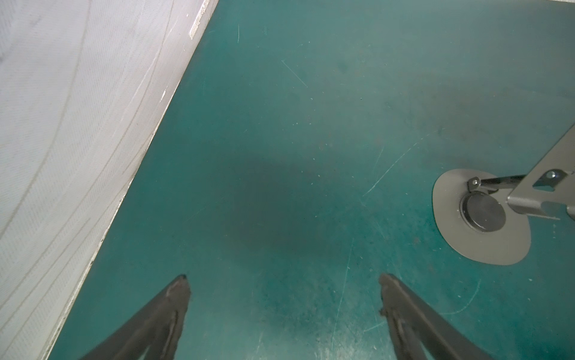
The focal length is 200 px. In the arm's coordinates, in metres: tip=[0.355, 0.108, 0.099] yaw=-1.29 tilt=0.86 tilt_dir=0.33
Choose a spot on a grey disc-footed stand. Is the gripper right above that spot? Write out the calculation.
Grey disc-footed stand: pixel (481, 218)
Going straight down, the gripper lands at: (289, 279)
Offset right in the image ≈ 0.179 m
Offset up in the image ≈ 0.046 m
Image right, in the arm's axes = (cos(yaw), sin(yaw)) = (cos(-1.29), sin(-1.29)) = (0.277, -0.961)
Image up, in the arm's axes = (-sin(yaw), cos(yaw)) = (0.961, 0.277)
Move = offset right × image right + offset up × image up = 0.179 × (0.277, -0.961) + 0.046 × (0.961, 0.277) = (0.094, -0.159) m
Goal = tip + move = (0.355, 0.108) + (0.094, -0.159) = (0.449, -0.051) m
Distance to move = √(0.094² + (-0.159)²) = 0.185 m
Lined up (within 0.02 m)? 0.185 ≥ 0.02, so no
